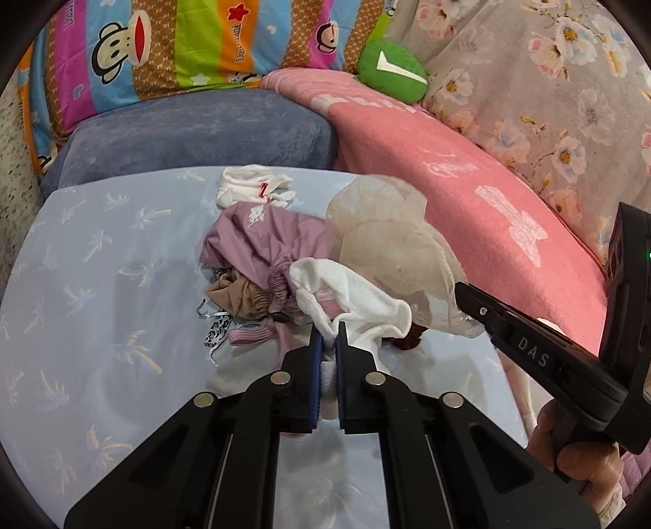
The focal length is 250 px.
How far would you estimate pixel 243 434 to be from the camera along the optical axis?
51mm

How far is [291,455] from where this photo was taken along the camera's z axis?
15.0 cm

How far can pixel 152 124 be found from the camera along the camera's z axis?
397 millimetres

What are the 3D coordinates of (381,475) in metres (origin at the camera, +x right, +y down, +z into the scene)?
(0.042, 0.175, 0.151)

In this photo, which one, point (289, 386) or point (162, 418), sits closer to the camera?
point (289, 386)

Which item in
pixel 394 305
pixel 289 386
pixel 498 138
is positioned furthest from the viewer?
pixel 498 138

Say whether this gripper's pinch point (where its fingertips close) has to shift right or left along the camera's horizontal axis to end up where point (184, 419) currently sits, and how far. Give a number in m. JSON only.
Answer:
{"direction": "left", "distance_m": 0.042}

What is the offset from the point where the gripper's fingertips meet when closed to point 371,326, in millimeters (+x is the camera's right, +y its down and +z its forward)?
(23, -1, 4)

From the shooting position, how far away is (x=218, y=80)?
1.986 ft

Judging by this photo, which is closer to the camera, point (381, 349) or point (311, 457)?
point (311, 457)

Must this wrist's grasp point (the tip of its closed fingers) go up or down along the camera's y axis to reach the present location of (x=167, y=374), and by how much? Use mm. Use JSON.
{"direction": "down", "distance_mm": 54}

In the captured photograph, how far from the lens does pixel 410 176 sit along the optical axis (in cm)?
48.7

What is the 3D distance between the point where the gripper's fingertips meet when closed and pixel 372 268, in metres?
0.053

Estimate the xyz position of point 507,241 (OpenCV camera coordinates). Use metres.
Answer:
(0.331, -0.046, 0.384)

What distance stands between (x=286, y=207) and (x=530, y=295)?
0.452m

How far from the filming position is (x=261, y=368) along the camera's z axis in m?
0.174

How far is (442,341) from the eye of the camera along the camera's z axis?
0.843ft

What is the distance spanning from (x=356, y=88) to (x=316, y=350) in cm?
97.8

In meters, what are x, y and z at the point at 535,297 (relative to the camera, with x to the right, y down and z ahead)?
(0.381, 0.058, 0.349)

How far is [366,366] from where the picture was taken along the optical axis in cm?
8.8

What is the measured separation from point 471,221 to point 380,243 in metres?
0.359

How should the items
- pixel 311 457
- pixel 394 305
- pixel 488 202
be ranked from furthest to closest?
pixel 488 202 > pixel 311 457 > pixel 394 305

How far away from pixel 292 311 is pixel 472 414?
0.133 metres

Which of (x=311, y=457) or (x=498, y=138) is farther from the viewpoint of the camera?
(x=498, y=138)

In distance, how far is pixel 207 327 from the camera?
7.71 inches

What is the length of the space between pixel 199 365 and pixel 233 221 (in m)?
0.123

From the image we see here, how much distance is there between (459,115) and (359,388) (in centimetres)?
121.4
